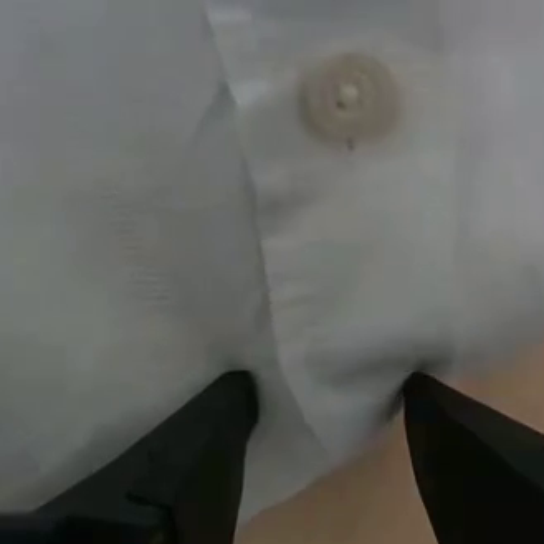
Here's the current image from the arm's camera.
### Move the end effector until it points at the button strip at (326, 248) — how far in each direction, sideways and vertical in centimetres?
0.1 cm left, then 2.8 cm up.

